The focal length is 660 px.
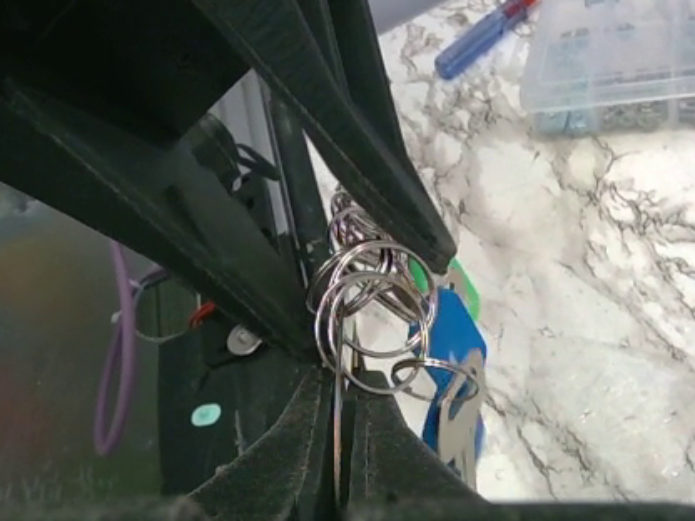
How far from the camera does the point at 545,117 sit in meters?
0.482

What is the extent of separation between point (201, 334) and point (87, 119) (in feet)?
1.255

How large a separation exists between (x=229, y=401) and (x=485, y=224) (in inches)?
8.54

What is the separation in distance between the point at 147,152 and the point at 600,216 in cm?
34.4

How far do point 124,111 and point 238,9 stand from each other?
0.053 metres

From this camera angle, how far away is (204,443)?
0.438 m

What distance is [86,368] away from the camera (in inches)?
21.23

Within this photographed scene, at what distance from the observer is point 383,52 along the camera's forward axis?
0.656 metres

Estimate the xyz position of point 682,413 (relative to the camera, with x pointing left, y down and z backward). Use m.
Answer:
(-0.172, 0.079, -0.323)

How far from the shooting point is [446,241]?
0.139 meters

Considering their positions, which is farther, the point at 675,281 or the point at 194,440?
the point at 194,440

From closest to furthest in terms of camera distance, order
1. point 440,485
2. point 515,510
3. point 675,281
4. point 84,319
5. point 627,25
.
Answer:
point 515,510 < point 440,485 < point 675,281 < point 627,25 < point 84,319

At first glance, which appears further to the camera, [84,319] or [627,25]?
[84,319]

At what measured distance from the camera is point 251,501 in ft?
0.243

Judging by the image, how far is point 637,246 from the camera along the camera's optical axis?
0.397 metres

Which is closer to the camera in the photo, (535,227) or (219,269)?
(219,269)

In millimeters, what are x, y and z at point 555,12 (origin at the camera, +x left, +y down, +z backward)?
(-166, -197, -523)

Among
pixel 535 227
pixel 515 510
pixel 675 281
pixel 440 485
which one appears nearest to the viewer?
pixel 515 510

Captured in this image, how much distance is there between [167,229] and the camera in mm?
132

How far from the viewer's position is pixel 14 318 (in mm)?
628

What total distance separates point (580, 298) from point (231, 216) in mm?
286

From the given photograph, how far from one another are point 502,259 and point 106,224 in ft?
1.113

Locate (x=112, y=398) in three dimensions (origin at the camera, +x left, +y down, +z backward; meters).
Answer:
(0.179, 0.106, -0.504)
